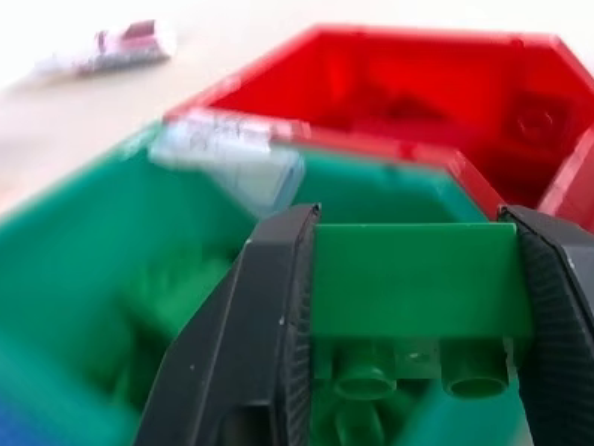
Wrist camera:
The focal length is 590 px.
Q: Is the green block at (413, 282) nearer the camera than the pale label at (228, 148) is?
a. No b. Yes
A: b
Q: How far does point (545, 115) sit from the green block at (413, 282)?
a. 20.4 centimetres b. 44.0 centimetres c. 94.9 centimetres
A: a
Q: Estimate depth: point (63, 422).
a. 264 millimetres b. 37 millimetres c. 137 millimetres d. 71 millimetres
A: c
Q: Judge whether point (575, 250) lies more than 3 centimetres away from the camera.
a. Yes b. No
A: a
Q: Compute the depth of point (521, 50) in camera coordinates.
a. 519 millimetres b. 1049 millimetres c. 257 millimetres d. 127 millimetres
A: c
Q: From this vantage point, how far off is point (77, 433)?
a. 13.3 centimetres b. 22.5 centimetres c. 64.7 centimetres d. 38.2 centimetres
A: a
